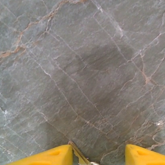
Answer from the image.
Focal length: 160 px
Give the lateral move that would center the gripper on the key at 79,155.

11 millimeters left

